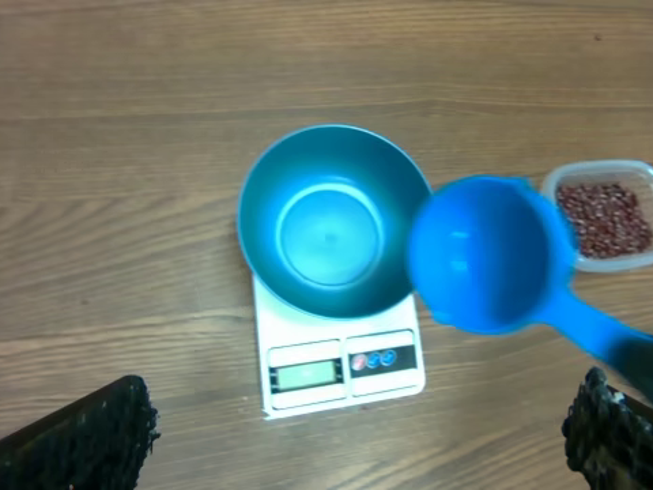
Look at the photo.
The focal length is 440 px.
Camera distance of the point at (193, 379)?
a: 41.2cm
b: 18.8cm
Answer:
a: 41.2cm
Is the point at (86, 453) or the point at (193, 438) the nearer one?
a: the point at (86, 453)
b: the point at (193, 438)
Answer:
a: the point at (86, 453)
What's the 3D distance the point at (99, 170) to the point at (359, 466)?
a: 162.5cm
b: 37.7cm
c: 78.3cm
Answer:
b: 37.7cm
